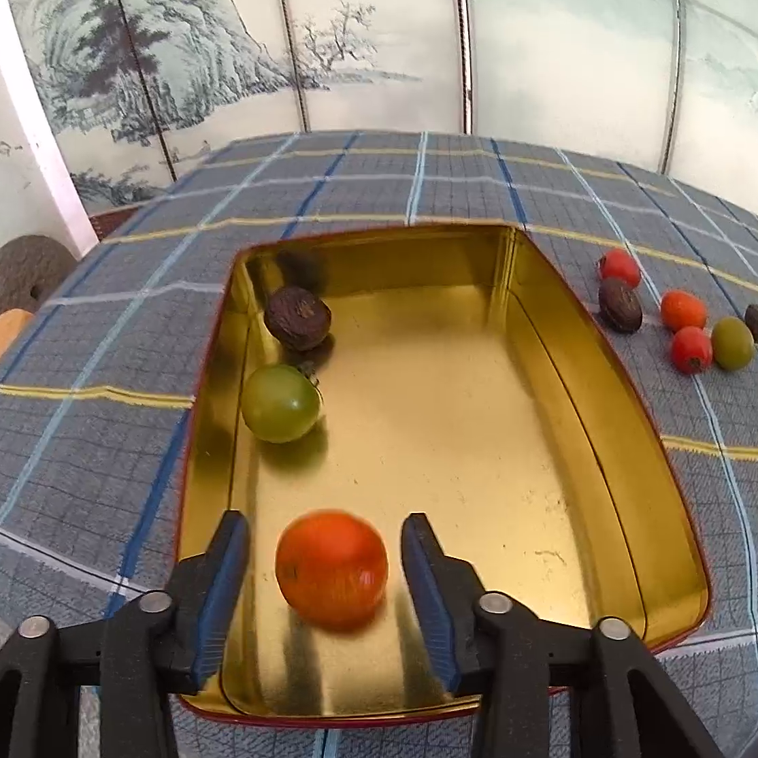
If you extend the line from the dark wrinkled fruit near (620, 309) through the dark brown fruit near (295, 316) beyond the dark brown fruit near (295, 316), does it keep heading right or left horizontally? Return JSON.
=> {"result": "left"}
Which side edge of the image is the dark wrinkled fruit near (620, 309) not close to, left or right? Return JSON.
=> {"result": "left"}
